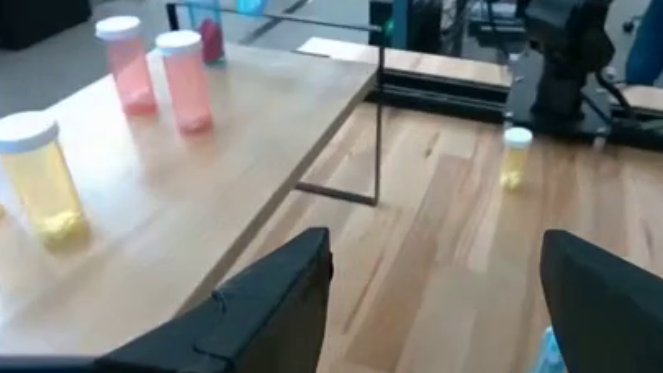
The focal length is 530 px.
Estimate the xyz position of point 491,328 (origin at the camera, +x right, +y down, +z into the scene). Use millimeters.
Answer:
(123, 108, 396)

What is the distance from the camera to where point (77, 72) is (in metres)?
2.746

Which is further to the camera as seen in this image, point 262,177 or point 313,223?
point 313,223

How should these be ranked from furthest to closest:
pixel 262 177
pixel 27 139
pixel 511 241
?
pixel 511 241 → pixel 262 177 → pixel 27 139

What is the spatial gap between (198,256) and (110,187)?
85mm

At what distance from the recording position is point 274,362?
2.79 inches

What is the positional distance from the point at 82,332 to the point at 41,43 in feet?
10.837

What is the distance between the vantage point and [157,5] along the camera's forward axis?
357.2 cm

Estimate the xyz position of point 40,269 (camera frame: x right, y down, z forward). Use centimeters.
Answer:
(-13.3, 3.8, 26.4)

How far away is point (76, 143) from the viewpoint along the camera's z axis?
35.3 centimetres

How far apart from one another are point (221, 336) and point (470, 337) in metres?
0.358

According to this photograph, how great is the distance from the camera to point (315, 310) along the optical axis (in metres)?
0.092

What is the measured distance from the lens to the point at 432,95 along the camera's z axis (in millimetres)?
673

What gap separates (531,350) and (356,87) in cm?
23.6

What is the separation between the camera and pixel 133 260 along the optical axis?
0.871 ft

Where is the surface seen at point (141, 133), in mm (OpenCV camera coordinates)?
(-122, -35, 361)

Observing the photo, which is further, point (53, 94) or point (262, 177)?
point (53, 94)

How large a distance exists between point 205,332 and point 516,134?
483 mm

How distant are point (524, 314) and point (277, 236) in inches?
8.87

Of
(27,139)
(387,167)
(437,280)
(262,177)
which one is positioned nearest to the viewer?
(27,139)

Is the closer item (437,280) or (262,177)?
(262,177)

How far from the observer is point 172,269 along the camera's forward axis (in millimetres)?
259

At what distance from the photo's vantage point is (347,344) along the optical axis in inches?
15.52
